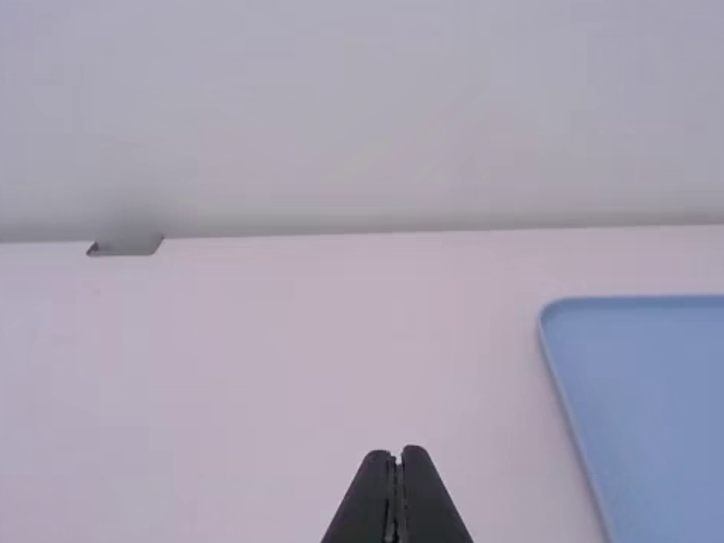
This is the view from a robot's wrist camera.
the spot at pixel 231,311 z-depth (inches)	18.6
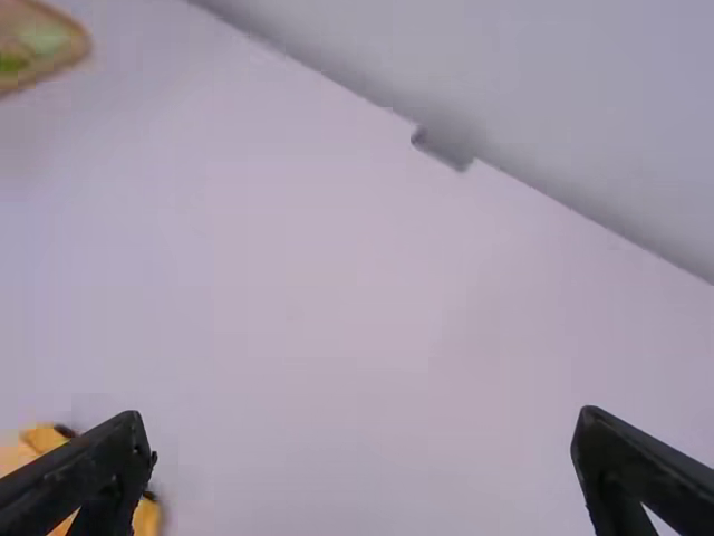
the spot at pixel 522,383 z-depth (inches)	12.7
